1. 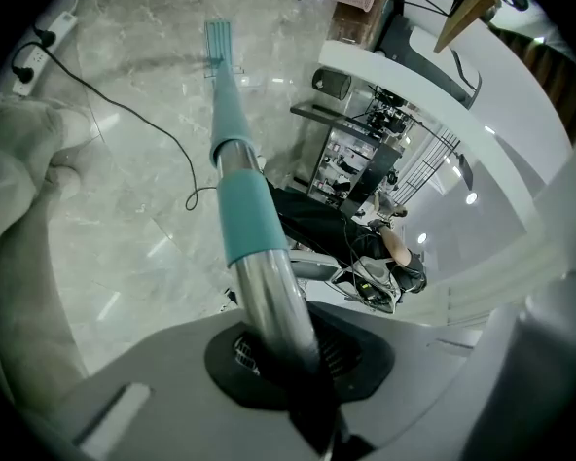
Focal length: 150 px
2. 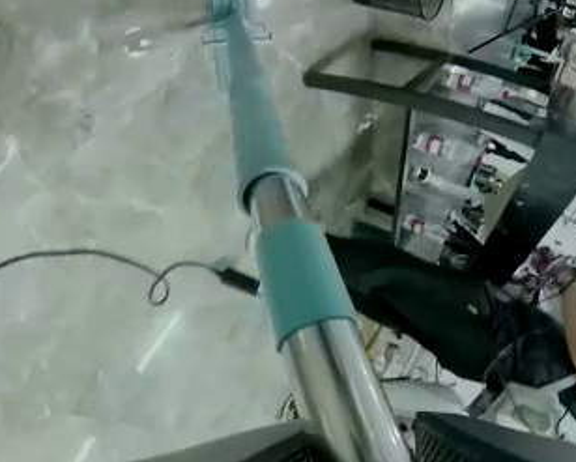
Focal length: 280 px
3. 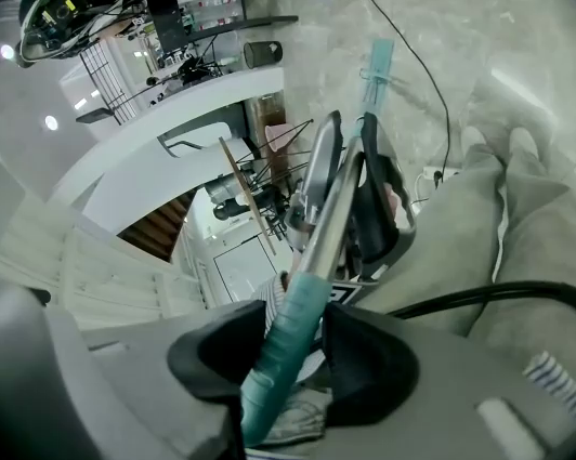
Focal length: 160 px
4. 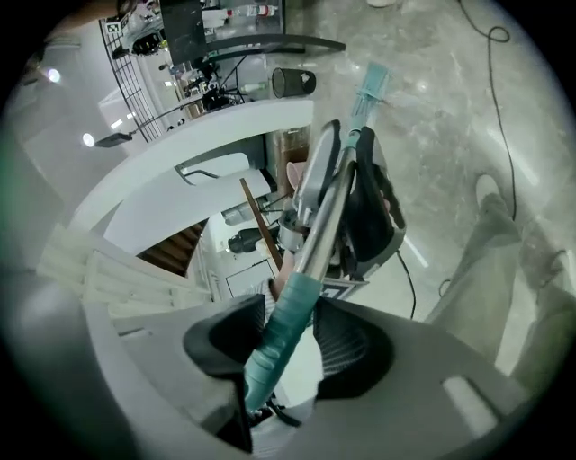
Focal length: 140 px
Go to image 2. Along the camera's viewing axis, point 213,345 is 986 millimeters out.
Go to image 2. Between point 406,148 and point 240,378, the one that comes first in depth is point 406,148.
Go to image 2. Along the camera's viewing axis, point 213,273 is 883 millimeters out.
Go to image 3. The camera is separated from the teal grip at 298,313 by 83 millimeters.
